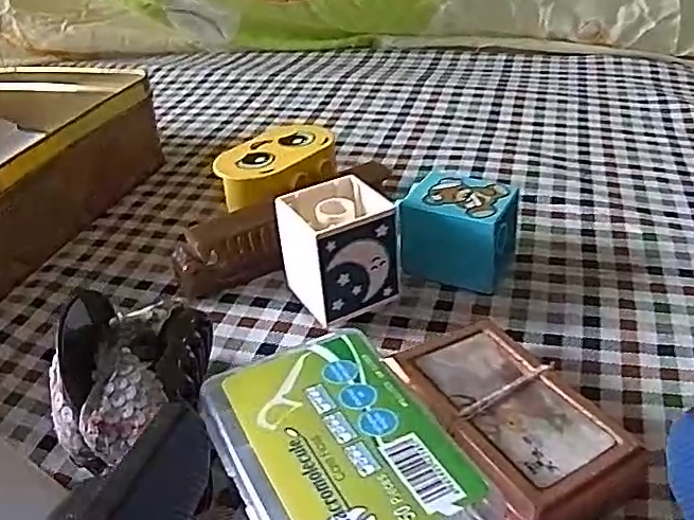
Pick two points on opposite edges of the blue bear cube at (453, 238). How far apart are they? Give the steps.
Physical size ≈ 4.2 cm
Endpoints: (443, 282), (469, 176)
Size in pixels = √((469 - 443)² + (282 - 176)²) = 109 px
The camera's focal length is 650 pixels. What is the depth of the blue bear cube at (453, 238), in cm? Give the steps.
Depth = focal length × physical size / size in pixels = 650 × 4.2 / 109 = 25.0 cm
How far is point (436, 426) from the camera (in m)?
0.154
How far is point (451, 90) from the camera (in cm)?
42.8
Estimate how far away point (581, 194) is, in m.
0.305
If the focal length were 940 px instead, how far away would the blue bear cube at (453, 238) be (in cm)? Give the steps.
Depth = focal length × physical size / size in pixels = 940 × 4.2 / 109 = 36.2 cm
